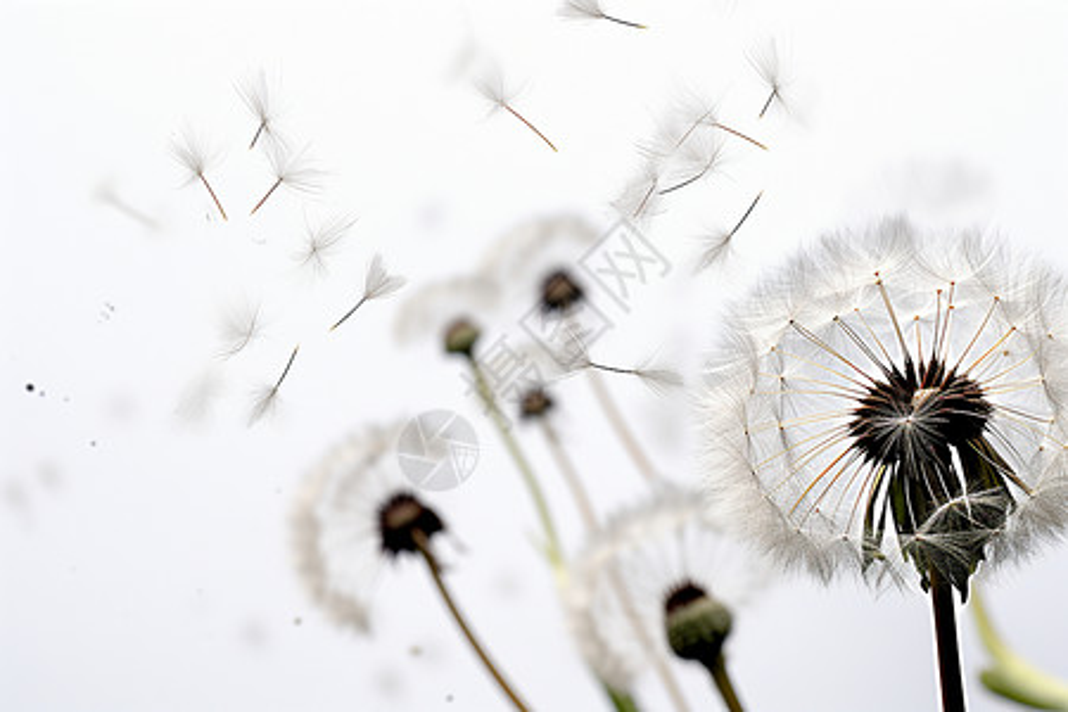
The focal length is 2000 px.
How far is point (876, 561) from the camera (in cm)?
33.4
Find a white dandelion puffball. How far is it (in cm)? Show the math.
Pixel: (347, 523)
Edge pixels: (331, 615), (364, 430)
Apparent size = sqrt((364 - 331)**2 + (615 - 430)**2) = 188 px
Actual size ~ 3.6 cm
Depth = focal length * actual size / apparent size = 2000 * 3.6 / 188 = 38.3 cm
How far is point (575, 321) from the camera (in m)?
0.37
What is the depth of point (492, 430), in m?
0.38
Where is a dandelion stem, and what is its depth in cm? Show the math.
Pixel: (520, 466)
Edge pixels: (471, 359), (561, 570)
Apparent size = sqrt((561 - 471)**2 + (570 - 359)**2) = 229 px
Actual size ~ 4.3 cm
Depth = focal length * actual size / apparent size = 2000 * 4.3 / 229 = 37.6 cm
